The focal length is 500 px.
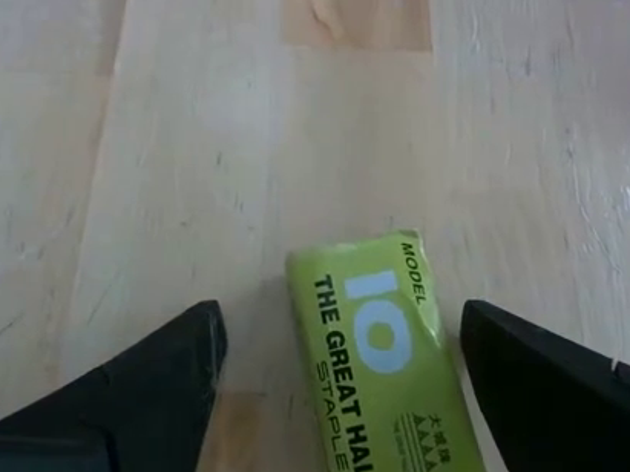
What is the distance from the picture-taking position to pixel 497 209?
0.380 ft

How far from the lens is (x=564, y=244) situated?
114 mm

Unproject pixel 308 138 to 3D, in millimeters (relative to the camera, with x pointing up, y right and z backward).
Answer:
(23, -2, -119)

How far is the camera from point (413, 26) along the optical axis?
0.433ft

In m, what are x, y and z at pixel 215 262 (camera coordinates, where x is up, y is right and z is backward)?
(-0.006, -0.021, -0.107)

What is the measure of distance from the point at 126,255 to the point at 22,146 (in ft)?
0.121

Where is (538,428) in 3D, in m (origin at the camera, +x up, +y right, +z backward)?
(-0.031, 0.036, -0.079)

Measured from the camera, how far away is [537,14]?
0.136 meters

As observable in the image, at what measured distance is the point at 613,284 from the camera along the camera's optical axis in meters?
0.111

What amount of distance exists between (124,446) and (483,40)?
0.410 feet

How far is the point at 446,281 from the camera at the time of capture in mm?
109

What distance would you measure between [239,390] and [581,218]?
0.282 ft

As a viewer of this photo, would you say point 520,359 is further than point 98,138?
No

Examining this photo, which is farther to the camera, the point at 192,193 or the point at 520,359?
the point at 192,193

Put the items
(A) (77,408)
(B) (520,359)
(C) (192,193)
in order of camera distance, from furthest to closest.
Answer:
(C) (192,193) > (B) (520,359) > (A) (77,408)

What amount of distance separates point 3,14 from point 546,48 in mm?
140

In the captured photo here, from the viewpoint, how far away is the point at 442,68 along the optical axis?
0.128 m

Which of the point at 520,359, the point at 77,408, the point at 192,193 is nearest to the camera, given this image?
the point at 77,408

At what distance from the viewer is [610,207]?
11.8cm

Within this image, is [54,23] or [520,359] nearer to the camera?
[520,359]

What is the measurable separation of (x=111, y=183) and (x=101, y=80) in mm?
28

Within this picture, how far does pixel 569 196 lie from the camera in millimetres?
118
